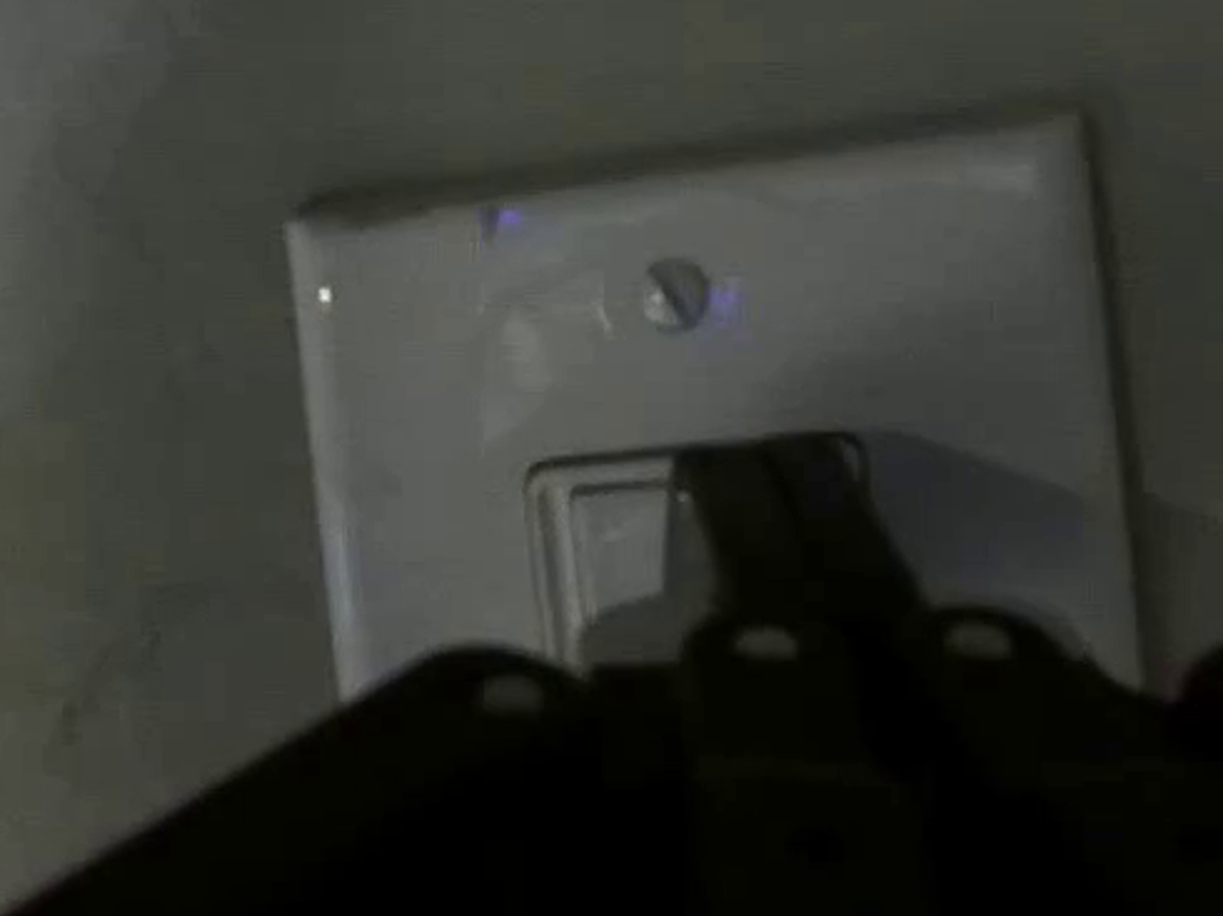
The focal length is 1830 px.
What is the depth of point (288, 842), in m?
0.11
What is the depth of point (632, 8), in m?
0.19
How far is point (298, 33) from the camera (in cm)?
19.8
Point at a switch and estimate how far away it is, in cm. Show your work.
Pixel: (485, 380)
Edges: (312, 463), (1122, 389)
Apparent size = sqrt((1122 - 312)**2 + (463 - 389)**2) = 813 px
Real size ~ 8.1 cm
Depth = focal length * real size / apparent size = 1830 * 8.1 / 813 = 18.2 cm
